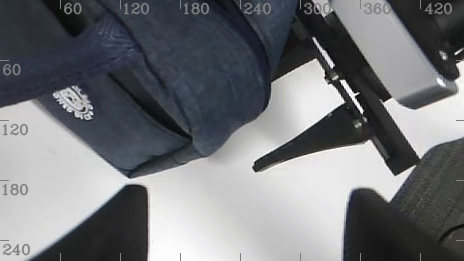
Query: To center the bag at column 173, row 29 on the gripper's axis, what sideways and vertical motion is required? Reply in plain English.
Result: Translate 3 centimetres to the left and 3 centimetres up.
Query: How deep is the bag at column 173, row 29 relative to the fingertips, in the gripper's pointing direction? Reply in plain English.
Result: About 8 centimetres, forward only.
